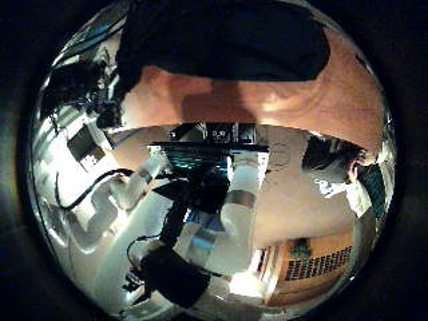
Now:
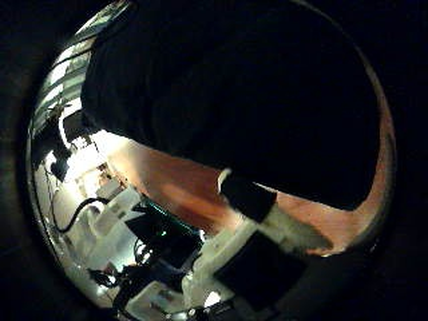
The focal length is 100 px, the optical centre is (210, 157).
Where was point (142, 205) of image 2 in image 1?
[167, 172]
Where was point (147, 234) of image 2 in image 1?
[176, 194]
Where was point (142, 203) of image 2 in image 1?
[167, 170]
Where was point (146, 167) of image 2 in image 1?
[185, 82]
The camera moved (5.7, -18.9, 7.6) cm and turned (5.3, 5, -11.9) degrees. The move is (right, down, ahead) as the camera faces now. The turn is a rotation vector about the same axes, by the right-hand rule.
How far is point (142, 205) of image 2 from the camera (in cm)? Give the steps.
Same point in image 1: (167, 172)
Lens distortion: too large to triangulate
Estimated depth ~ 46.5 cm
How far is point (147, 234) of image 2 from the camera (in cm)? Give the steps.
Same point in image 1: (176, 194)
Lens distortion: too large to triangulate
Estimated depth ~ 35.2 cm
